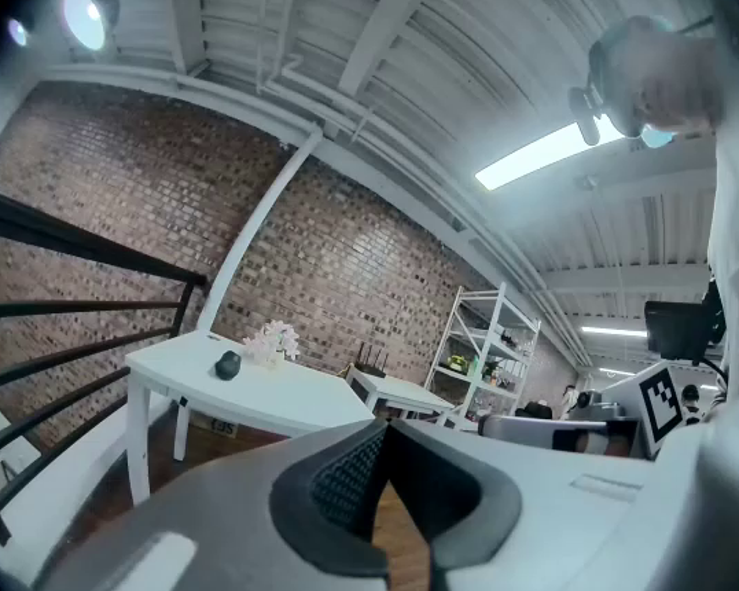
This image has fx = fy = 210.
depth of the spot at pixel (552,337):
337 cm
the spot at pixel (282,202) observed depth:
163 cm
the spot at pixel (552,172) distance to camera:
136 cm
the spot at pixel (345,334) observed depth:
178 cm
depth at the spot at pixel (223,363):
51 cm
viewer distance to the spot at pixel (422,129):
166 cm
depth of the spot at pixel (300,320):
164 cm
